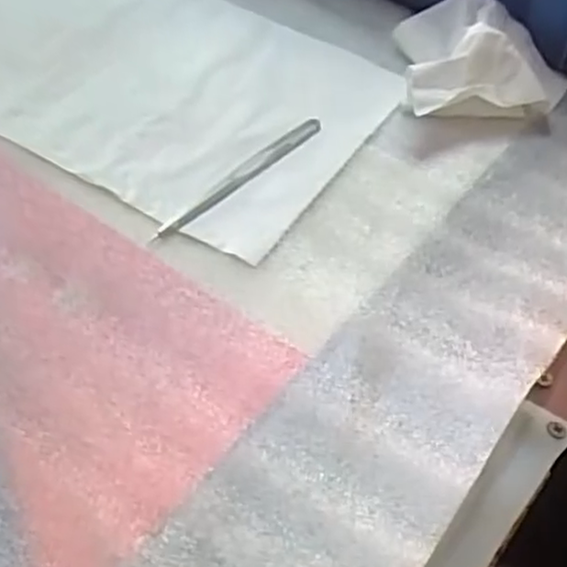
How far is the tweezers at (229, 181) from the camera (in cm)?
33.4
